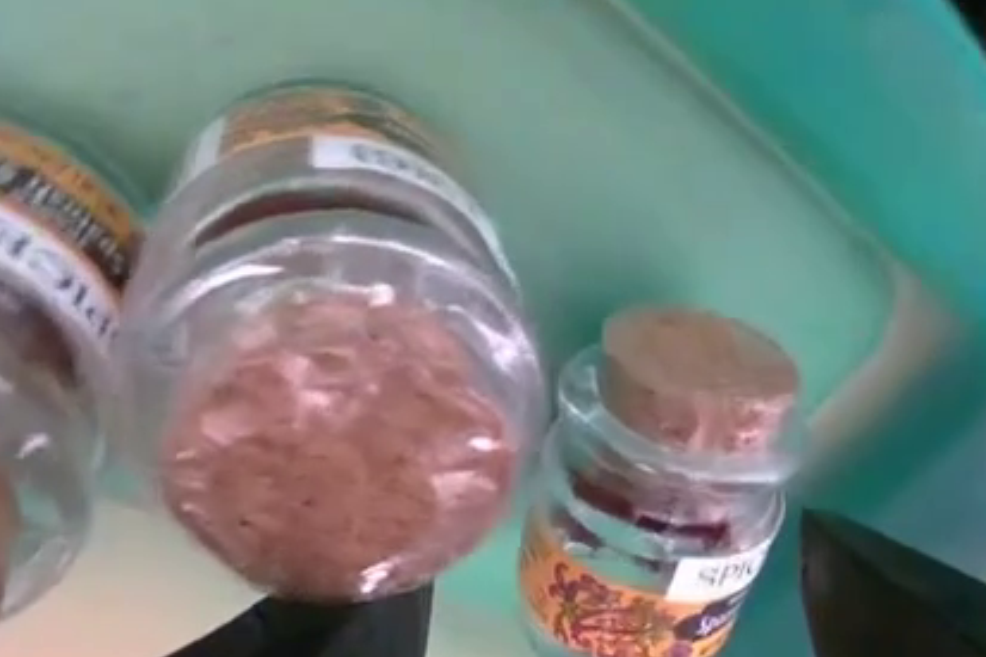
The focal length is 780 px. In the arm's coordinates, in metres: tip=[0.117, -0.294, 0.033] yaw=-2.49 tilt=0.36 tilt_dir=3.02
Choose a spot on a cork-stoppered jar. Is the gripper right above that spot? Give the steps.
Cork-stoppered jar: pixel (657, 505)
Where the gripper would land: (602, 506)
Offset right in the picture ≈ 0.007 m
Offset up in the picture ≈ 0.002 m
Picture right, in the arm's axes = (cos(yaw), sin(yaw)) = (cos(-2.49), sin(-2.49)) = (-0.795, -0.606)
Picture up, in the arm's axes = (-sin(yaw), cos(yaw)) = (0.606, -0.795)
Move = offset right · picture right + offset up · picture up = 0.007 · (-0.795, -0.606) + 0.002 · (0.606, -0.795) = (-0.004, -0.006) m
Target = tip + move = (0.117, -0.294) + (-0.004, -0.006) = (0.113, -0.300) m
Distance to move = √((-0.004)² + (-0.006)²) = 0.007 m
Lined up (within 0.02 m)? 0.007 < 0.02, so yes
